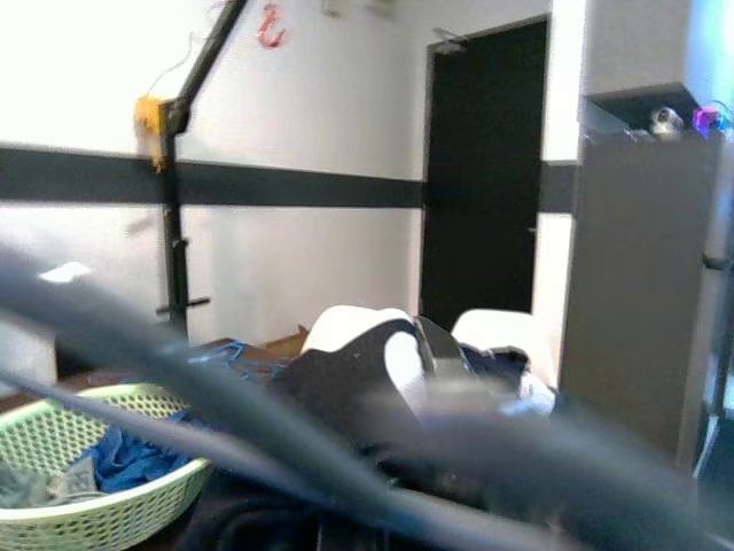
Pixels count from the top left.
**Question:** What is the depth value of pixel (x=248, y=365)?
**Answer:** 36.4 in

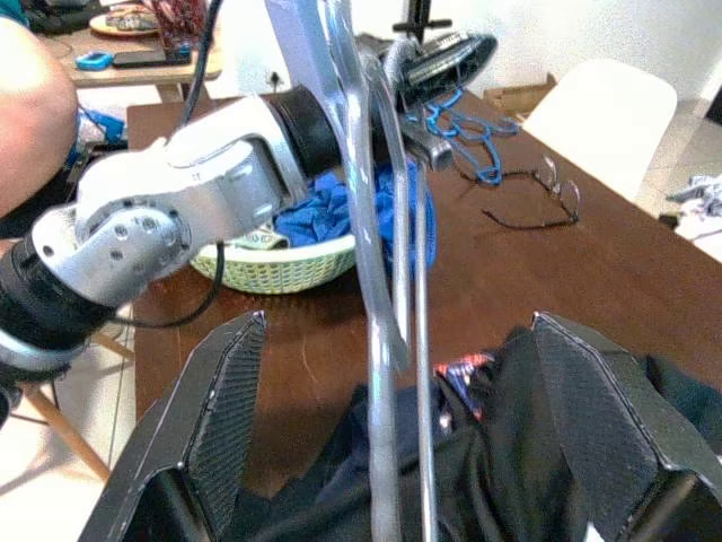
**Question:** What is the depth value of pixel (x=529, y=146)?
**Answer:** 29.5 in

